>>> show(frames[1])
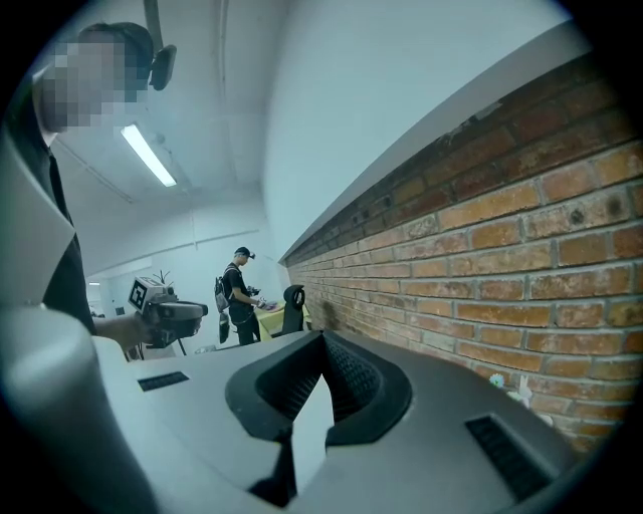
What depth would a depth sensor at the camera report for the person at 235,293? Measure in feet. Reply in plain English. Its depth is about 5.5 ft.
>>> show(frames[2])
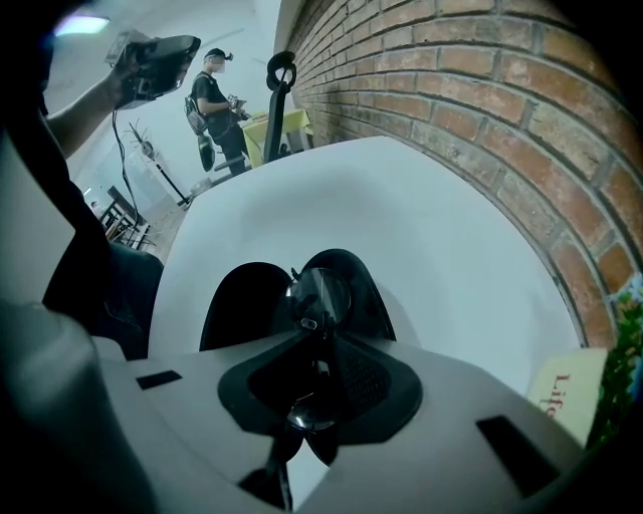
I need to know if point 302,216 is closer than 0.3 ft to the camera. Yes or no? no
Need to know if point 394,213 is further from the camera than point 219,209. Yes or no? no
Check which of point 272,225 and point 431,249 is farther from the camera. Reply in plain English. Point 272,225, by depth.
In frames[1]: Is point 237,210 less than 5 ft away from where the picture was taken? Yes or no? no
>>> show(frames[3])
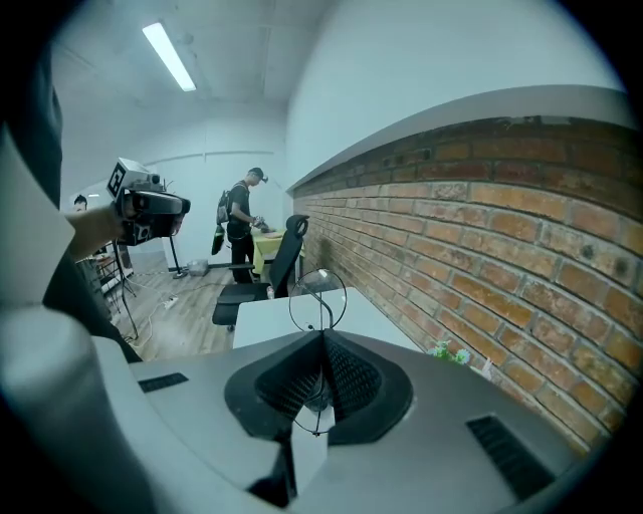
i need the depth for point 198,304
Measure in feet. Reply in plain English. Maybe 5.1 ft.
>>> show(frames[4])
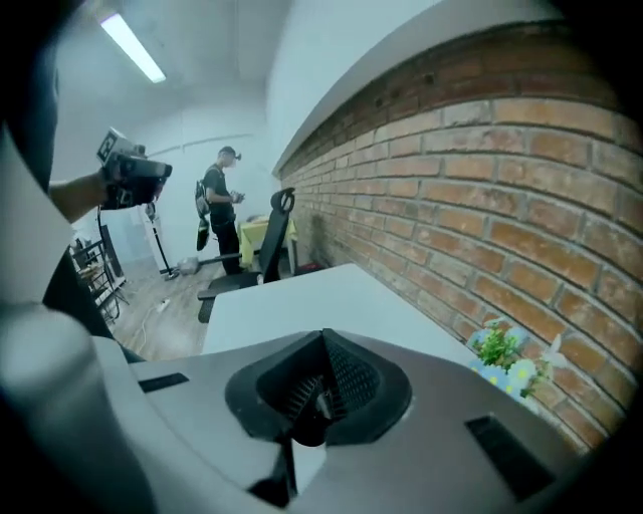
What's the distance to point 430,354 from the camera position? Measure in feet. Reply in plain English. I'd say 0.9 ft.
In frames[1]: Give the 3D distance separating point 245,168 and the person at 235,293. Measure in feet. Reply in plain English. Roughly 6.9 ft in a straight line.
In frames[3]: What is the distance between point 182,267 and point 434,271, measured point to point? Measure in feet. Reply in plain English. Somewhere around 11.6 ft.
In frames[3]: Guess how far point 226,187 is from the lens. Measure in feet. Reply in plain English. About 7.3 ft from the camera.
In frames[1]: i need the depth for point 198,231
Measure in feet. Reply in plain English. It's 7.6 ft away.
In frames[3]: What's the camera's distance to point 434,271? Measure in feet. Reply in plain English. Roughly 1.3 ft.
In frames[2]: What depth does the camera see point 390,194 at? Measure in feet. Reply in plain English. The depth is 0.7 ft.
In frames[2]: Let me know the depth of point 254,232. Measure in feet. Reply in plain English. I'd say 0.7 ft.
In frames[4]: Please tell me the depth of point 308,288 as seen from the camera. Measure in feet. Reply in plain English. Around 1.8 ft.
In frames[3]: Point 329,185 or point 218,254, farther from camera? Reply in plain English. Probably point 218,254.
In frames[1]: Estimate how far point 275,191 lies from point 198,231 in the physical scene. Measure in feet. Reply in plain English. I'd say 6.6 ft.
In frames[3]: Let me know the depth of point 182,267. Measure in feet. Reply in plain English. I'd say 7.4 ft.
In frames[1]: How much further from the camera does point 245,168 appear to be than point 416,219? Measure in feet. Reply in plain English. That's about 6.2 ft.
